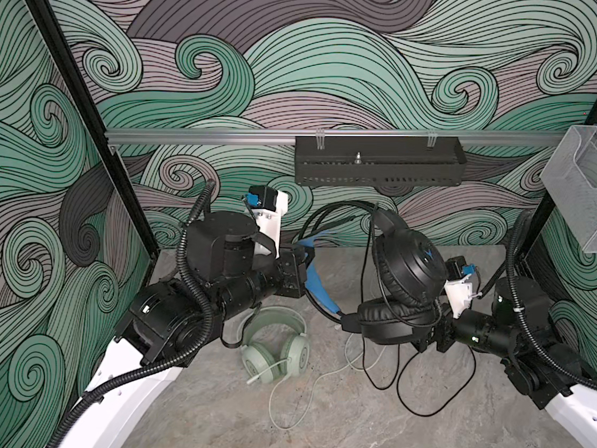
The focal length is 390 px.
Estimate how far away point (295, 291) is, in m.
0.513
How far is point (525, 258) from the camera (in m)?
1.299
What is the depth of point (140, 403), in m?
0.396
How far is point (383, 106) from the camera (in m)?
0.946
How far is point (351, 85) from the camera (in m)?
0.906
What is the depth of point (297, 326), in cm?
99.7
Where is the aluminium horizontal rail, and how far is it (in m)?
(122, 137), 0.969 m
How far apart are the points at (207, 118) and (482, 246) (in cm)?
91.9
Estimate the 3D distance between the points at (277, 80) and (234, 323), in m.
0.610
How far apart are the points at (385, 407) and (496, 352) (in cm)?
39.1
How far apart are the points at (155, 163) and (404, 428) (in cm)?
93.4
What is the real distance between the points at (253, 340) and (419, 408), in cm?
45.1
